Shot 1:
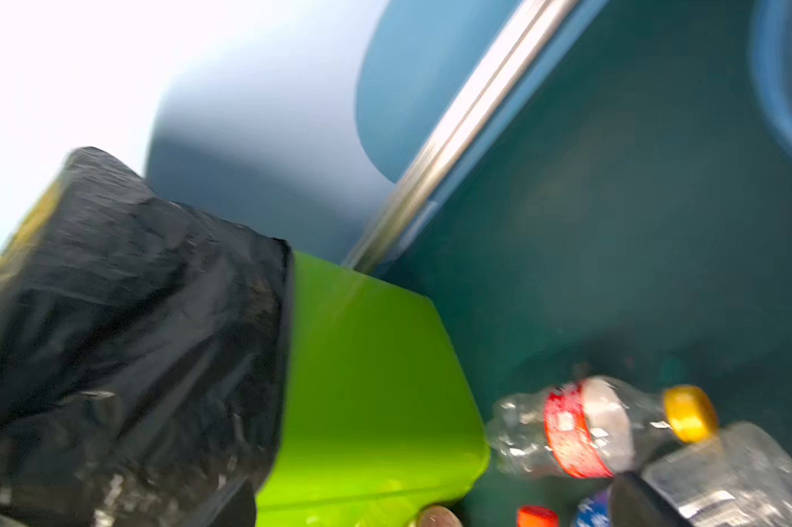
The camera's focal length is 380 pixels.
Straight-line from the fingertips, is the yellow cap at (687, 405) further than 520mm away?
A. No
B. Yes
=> A.
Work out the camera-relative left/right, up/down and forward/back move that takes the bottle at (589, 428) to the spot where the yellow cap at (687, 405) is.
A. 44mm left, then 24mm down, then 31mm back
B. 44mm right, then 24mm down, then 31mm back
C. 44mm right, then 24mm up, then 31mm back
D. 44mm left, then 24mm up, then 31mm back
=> C.
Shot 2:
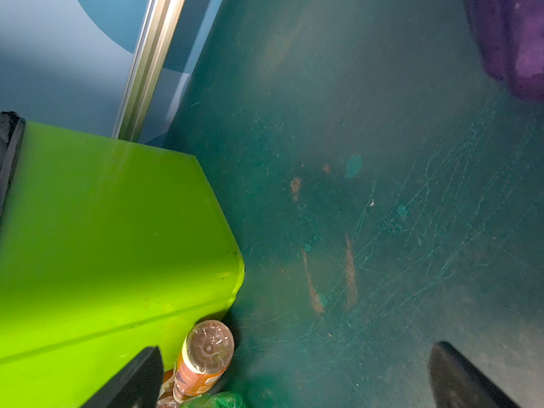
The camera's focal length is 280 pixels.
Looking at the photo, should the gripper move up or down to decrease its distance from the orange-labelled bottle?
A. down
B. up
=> A.
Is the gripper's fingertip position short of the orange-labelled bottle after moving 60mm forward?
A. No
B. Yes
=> B.
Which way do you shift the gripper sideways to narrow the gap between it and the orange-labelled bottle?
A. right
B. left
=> B.
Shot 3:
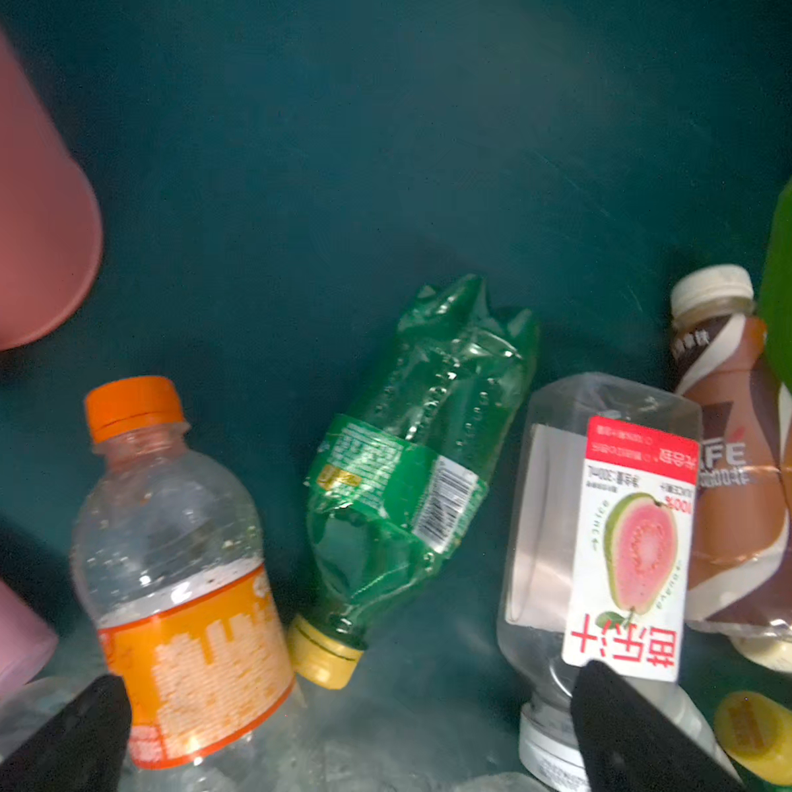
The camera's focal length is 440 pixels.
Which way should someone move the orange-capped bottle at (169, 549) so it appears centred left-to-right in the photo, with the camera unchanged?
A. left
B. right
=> B.
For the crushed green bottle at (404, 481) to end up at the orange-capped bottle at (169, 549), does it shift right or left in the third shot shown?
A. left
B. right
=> A.
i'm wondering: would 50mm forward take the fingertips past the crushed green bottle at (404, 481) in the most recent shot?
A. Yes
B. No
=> B.
